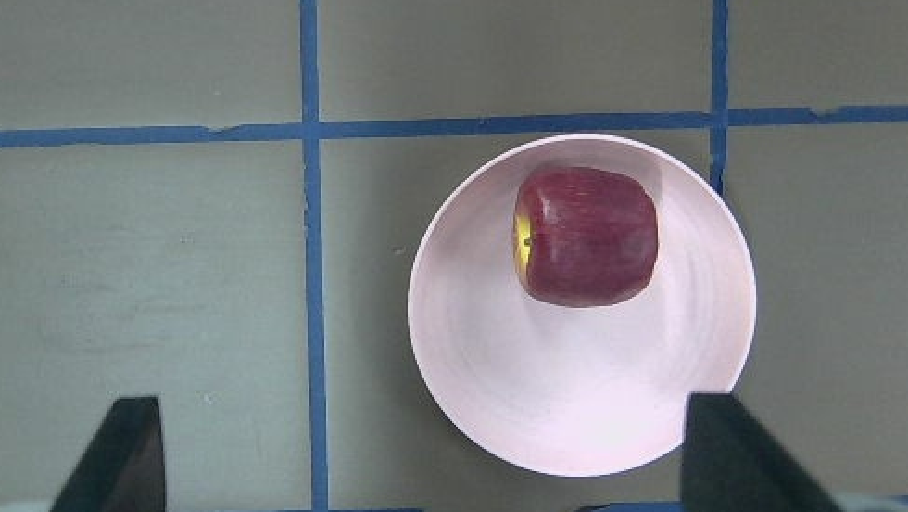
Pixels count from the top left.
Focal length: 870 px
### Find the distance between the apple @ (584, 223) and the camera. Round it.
The z-distance from the camera to the apple @ (584, 223) is 43 centimetres.

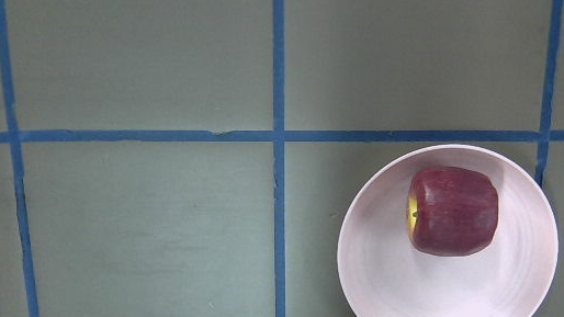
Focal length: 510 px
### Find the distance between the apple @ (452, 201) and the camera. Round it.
The z-distance from the camera to the apple @ (452, 201) is 40 centimetres.

